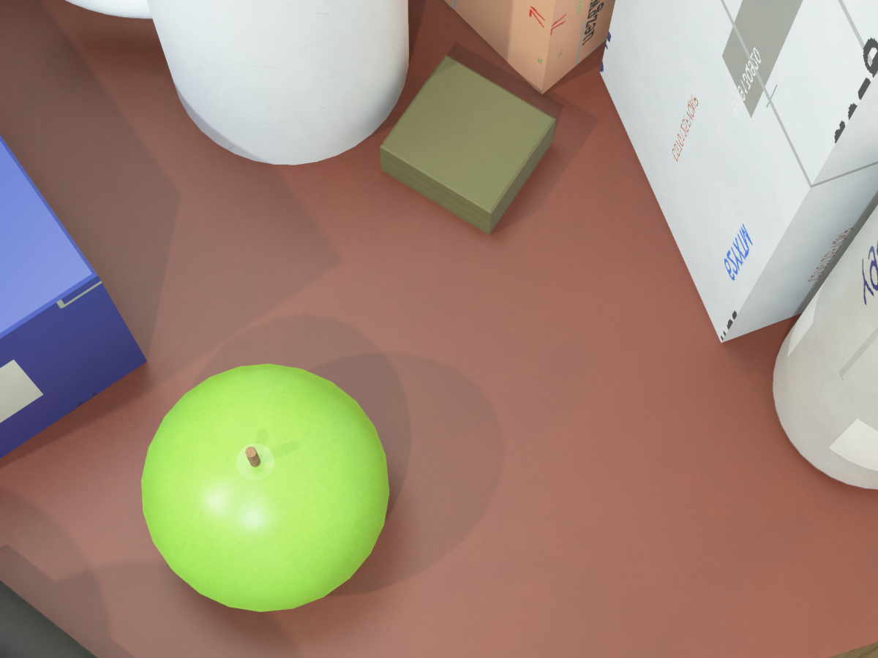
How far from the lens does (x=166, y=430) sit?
39.9 cm

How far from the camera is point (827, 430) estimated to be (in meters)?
0.411

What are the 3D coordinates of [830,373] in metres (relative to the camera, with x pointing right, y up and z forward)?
(0.090, -0.010, 0.389)

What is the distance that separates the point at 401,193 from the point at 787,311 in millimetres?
109

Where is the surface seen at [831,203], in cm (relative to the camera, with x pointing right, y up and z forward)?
(8.4, 2.7, 36.3)

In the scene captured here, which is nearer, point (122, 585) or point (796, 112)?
point (796, 112)

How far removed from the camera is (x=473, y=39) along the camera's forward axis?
479 millimetres

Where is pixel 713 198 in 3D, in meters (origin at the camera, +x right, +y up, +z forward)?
(0.067, 0.032, 0.413)

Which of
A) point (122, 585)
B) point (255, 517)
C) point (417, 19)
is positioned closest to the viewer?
point (255, 517)

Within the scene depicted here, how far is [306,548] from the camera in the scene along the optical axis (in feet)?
1.273

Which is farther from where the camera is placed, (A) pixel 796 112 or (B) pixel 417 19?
(B) pixel 417 19

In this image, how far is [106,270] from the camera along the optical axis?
458mm

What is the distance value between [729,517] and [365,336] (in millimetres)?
107

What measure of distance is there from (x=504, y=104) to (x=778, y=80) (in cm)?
12.3

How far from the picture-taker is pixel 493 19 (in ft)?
1.514

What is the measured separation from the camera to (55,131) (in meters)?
0.470

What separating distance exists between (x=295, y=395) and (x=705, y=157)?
11.4 cm

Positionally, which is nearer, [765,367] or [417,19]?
[765,367]

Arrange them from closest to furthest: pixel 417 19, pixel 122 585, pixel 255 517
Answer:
pixel 255 517 → pixel 122 585 → pixel 417 19

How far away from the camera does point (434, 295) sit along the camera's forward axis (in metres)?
0.456

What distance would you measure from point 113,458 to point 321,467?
0.079 meters

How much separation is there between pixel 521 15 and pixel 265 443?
137 mm

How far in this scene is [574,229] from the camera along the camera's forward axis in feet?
1.515
